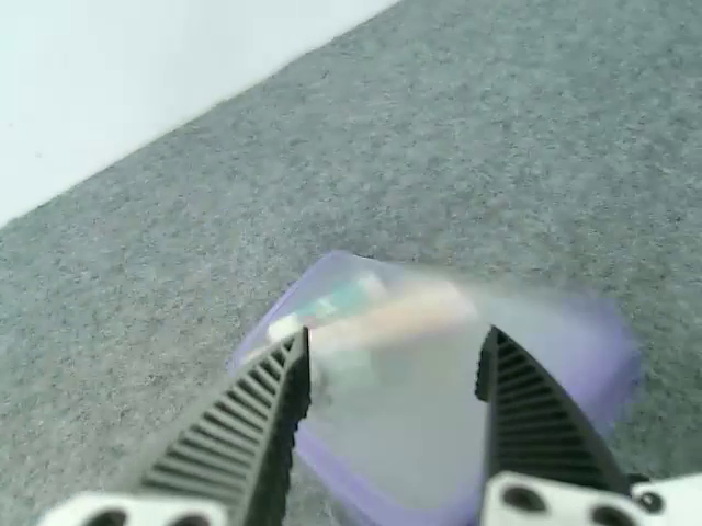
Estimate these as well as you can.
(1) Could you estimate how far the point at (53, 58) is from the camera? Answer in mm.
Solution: Looks like 379 mm.
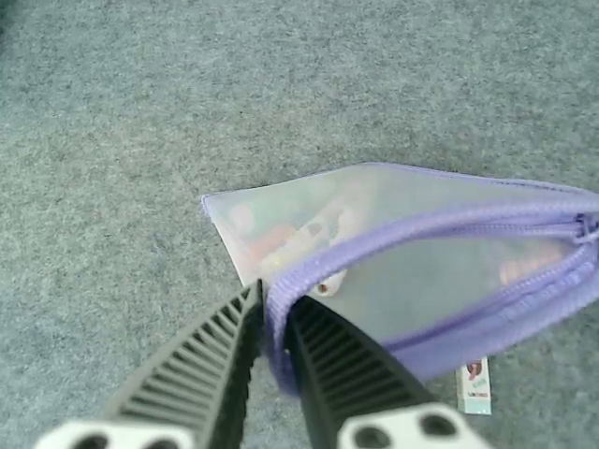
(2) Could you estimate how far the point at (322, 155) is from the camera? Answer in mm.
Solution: Looks like 327 mm.
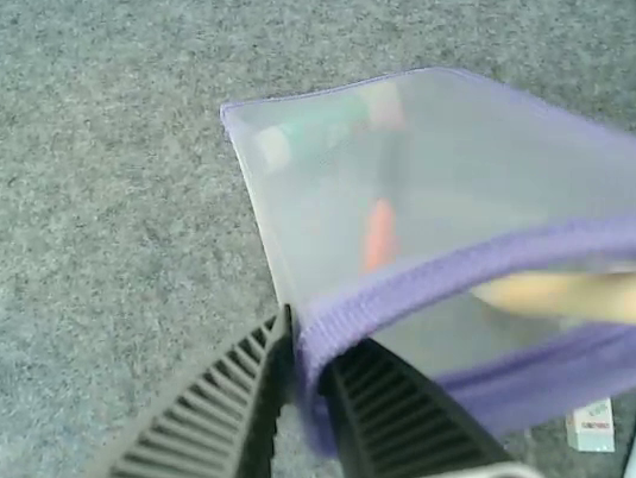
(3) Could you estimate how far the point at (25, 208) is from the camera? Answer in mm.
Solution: Looks like 297 mm.
